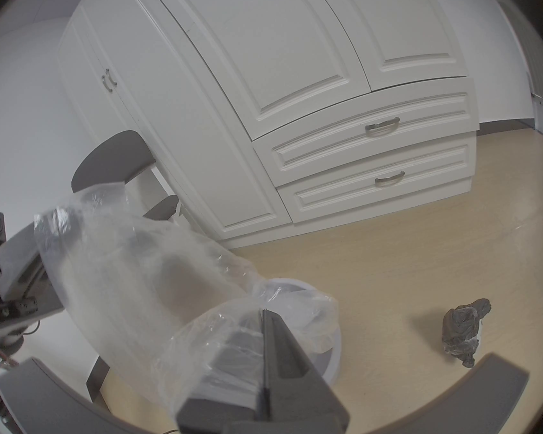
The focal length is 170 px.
Query: I'm trying to figure out if pixel (351, 176) or pixel (199, 217) is closer to the camera. Which?
Result: pixel (351, 176)
Query: camera to pixel (298, 170) distance pls
I need it in centimeters.
Result: 55.2
Query: From the camera's point of view, is pixel (185, 101) or pixel (235, 238) farther away?
Result: pixel (235, 238)
Query: I want to know how far pixel (211, 105) is from the camera. I need it in centimeters.
Result: 47.0
